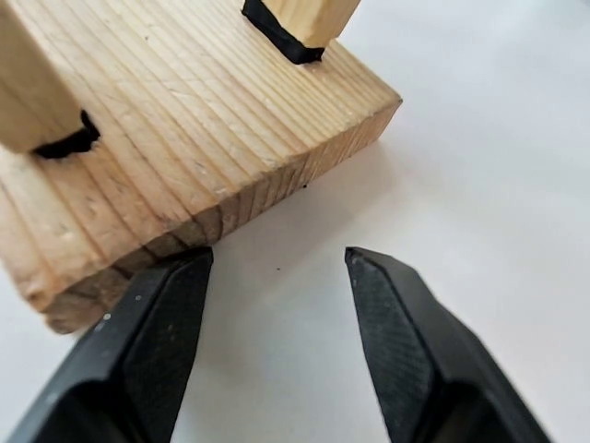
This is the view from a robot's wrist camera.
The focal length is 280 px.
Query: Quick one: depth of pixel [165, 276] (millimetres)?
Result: 69 millimetres.
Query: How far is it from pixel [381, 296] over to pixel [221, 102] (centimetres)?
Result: 9.0 centimetres.
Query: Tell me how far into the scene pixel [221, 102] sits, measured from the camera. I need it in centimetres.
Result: 10.7 centimetres.
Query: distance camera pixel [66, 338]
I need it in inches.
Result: 3.2 inches.
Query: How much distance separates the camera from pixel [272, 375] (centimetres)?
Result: 8.8 centimetres.
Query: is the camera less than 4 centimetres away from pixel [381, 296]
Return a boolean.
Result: False
